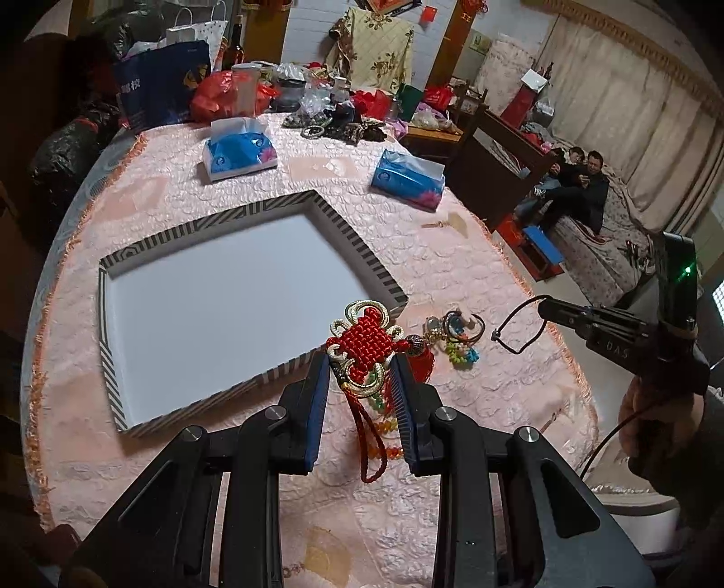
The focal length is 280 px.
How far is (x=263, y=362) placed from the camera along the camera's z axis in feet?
0.87

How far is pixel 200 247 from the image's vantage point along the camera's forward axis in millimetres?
329

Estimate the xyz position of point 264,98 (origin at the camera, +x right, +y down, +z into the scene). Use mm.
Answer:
(-260, -551, 603)

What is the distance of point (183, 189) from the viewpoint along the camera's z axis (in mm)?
394

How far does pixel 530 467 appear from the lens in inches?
2.06

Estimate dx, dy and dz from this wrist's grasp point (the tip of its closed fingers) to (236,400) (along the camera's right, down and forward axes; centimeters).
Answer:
(-11.6, 6.5, 10.7)

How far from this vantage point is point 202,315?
0.28 meters

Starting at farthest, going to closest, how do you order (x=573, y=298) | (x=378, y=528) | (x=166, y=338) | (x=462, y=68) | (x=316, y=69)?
(x=462, y=68) → (x=316, y=69) → (x=573, y=298) → (x=166, y=338) → (x=378, y=528)

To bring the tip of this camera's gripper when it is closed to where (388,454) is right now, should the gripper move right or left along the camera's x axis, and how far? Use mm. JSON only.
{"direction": "right", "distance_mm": 30}

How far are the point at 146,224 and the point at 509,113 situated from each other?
12.616ft

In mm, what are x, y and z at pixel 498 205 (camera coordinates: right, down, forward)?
(487, -314, 842)

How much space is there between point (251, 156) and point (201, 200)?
126mm

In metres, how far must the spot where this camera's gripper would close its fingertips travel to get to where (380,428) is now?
0.16

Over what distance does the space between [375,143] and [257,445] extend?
0.73 metres

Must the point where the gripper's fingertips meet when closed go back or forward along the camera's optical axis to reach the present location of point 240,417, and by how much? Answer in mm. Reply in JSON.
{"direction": "forward", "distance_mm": 98}

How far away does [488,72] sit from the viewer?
7.733 feet

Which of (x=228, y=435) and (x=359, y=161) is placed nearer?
(x=228, y=435)

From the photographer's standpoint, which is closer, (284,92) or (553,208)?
(284,92)

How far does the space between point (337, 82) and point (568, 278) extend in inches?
92.85

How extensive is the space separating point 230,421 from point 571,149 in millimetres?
3369

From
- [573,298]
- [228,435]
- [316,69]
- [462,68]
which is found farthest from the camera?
[462,68]

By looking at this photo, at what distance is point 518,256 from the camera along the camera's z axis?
1906 mm

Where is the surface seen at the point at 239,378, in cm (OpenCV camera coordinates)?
(-11.7, 8.1, 24.9)

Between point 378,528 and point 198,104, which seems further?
point 198,104

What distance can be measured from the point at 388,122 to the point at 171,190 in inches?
69.25

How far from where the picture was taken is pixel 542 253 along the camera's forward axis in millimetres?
1761

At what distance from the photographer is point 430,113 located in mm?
1858
